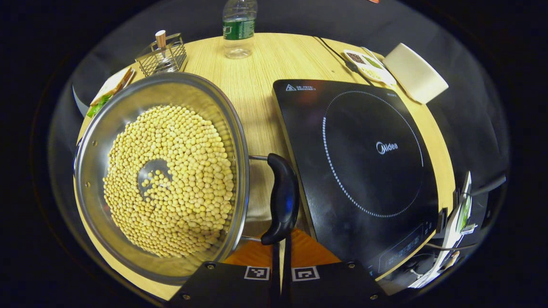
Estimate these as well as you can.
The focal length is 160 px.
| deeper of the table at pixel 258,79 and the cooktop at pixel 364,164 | the table |
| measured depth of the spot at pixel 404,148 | 15.8 centimetres |
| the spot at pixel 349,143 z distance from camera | 15.1 centimetres |
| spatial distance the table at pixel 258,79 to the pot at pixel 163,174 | 22.3 centimetres |
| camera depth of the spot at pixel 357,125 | 16.1 centimetres |
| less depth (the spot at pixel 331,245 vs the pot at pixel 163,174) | the spot at pixel 331,245 |
